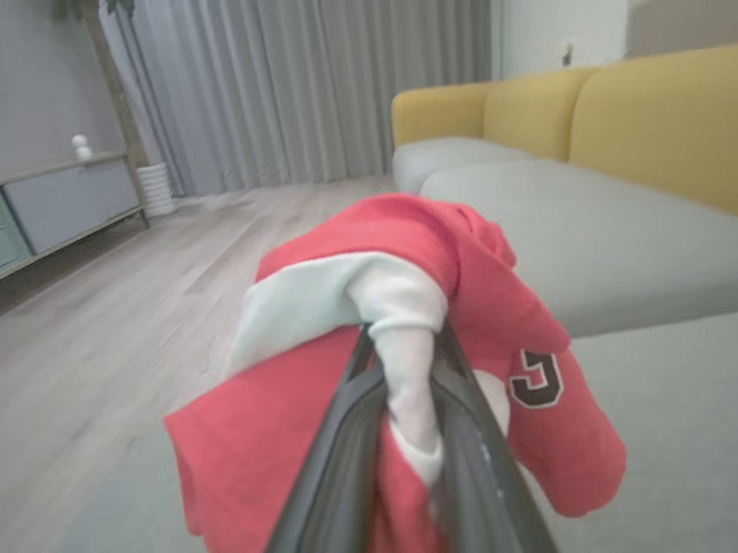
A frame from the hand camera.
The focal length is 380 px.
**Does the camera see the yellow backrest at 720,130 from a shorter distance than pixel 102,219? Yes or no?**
Yes

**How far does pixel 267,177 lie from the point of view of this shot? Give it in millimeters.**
3542

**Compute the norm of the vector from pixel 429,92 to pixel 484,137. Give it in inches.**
18.4

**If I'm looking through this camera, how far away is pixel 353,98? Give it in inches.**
128.1

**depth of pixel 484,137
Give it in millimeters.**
2454

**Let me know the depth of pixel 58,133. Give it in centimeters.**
237.2

